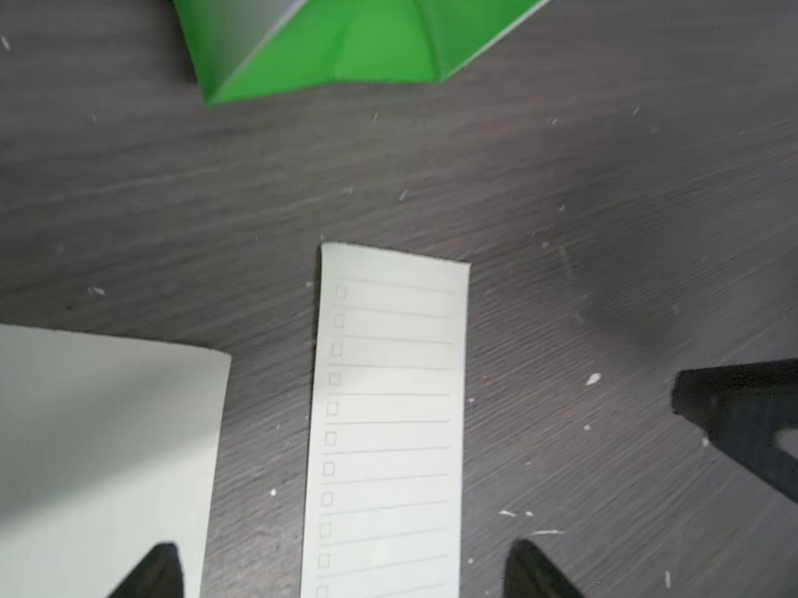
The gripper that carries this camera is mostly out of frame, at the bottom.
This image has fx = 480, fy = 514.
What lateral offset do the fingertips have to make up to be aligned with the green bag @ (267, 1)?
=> 16 mm left
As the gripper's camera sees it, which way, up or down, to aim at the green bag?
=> up
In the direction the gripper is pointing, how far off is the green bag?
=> about 68 mm
